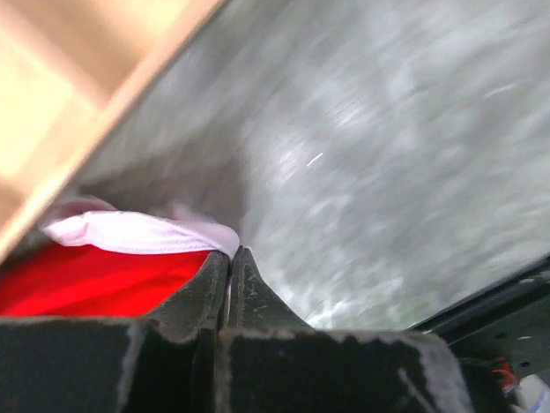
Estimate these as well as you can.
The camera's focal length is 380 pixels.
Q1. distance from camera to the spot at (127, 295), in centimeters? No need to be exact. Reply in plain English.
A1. The z-distance from the camera to the spot at (127, 295) is 21 centimeters.

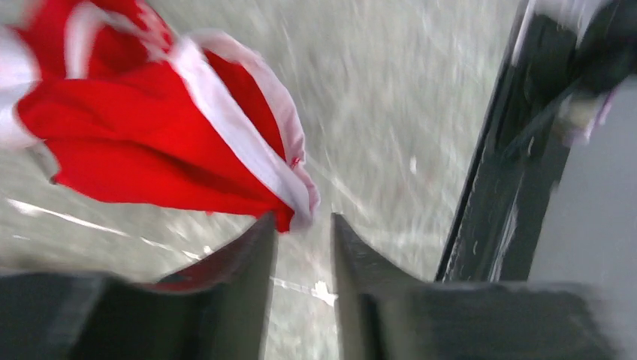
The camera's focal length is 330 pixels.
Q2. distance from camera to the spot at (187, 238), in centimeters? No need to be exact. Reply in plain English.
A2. The z-distance from the camera to the spot at (187, 238) is 32 centimeters.

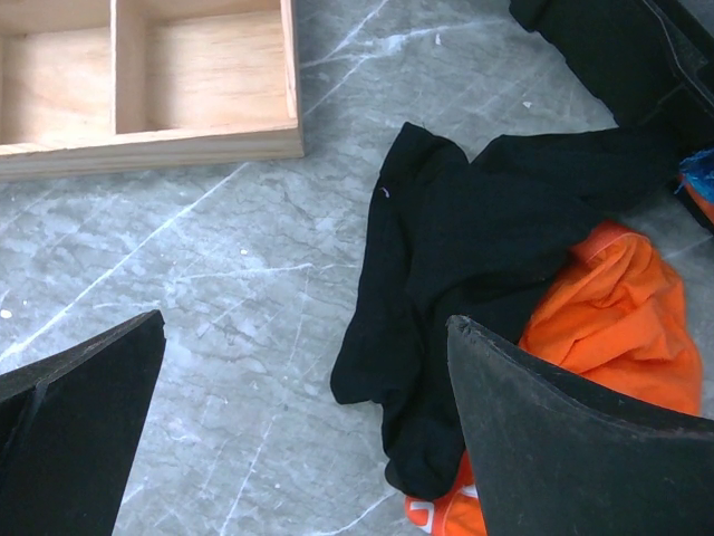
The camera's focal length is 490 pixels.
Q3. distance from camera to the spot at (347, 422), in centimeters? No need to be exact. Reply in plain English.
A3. The z-distance from the camera to the spot at (347, 422) is 31 centimeters.

